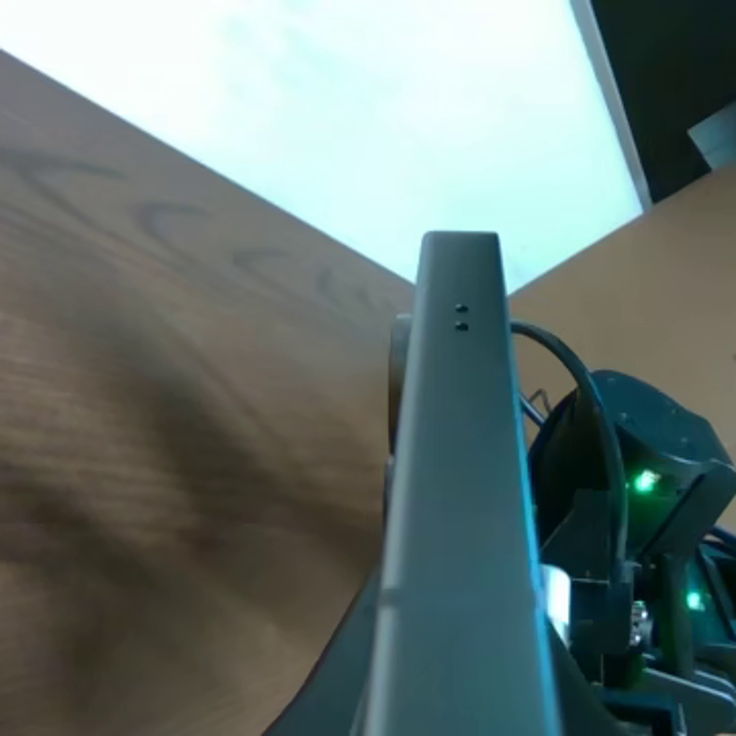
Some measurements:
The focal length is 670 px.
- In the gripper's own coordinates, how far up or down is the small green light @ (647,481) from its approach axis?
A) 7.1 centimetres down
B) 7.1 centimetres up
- A)
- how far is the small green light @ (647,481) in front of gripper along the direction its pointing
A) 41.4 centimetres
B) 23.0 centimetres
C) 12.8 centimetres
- C)
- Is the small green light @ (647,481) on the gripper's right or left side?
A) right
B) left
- A)
